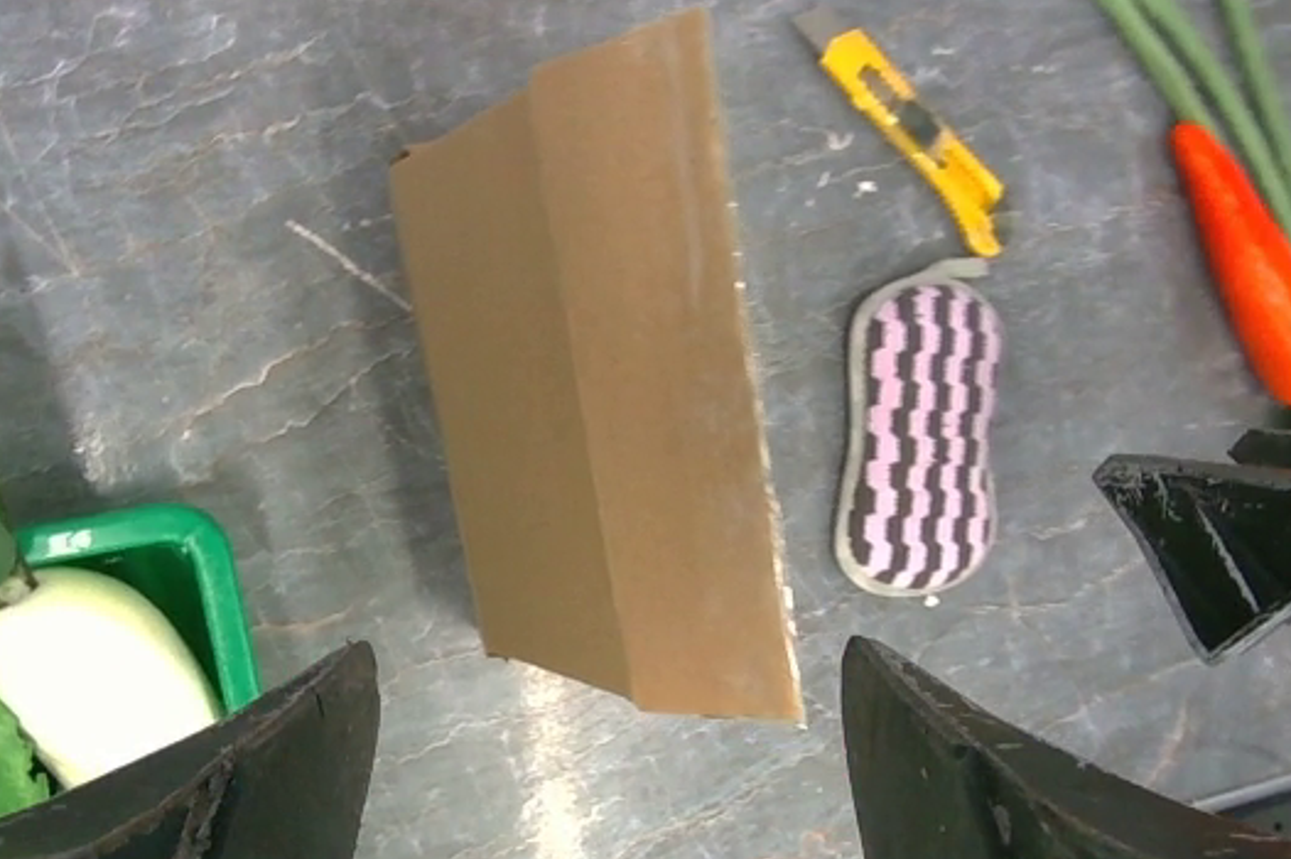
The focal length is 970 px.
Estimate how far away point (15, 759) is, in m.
0.28
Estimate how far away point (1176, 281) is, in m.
0.52
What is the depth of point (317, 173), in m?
0.36
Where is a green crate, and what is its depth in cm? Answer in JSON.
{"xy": [173, 550], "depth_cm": 30.5}
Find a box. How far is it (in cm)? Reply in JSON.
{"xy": [565, 219], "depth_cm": 25.0}
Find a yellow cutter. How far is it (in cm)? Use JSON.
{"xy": [882, 94], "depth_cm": 42.9}
